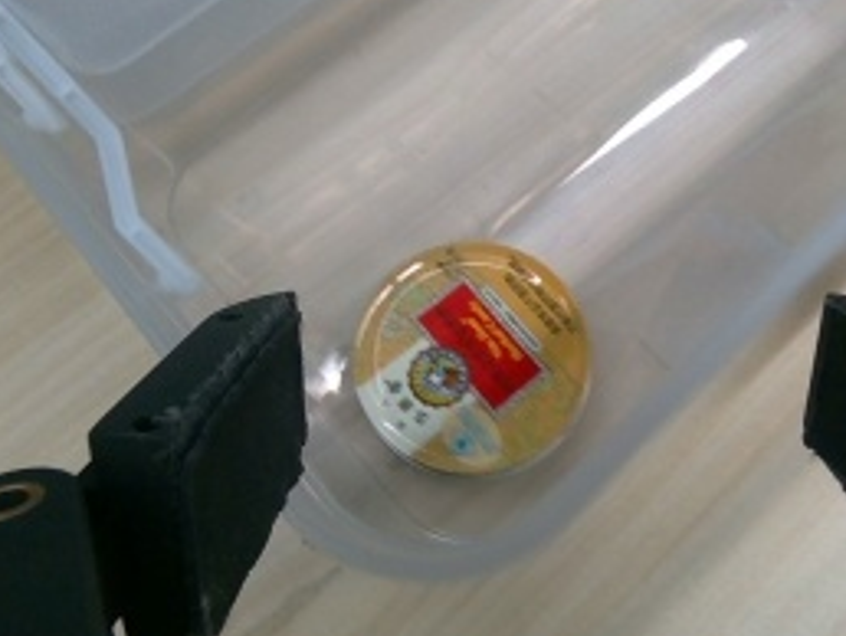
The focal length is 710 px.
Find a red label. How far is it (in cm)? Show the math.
Position in the image: (473, 355)
Edge pixels: (443, 300), (517, 387)
Size in the image = √((517 - 443)² + (387 - 300)²) = 114 px
Real size ≈ 3.4 cm
Distance = focal length · real size / size in the image = 710 · 3.4 / 114 = 21.2 cm
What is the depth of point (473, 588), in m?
0.212
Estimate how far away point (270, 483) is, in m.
0.085
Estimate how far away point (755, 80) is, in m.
0.267
